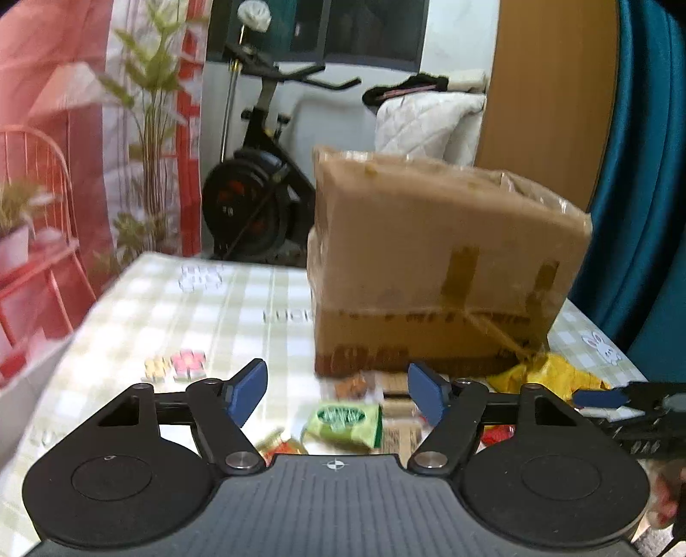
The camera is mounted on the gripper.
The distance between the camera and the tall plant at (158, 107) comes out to 29.1 inches.
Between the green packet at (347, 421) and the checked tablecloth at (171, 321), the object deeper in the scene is the checked tablecloth.
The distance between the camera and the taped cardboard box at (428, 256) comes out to 10.4 inches.
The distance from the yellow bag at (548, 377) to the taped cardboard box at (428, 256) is 7.7 inches.
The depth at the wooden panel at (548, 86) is 19.4 inches.
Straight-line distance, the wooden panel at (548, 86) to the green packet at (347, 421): 30.6 inches.
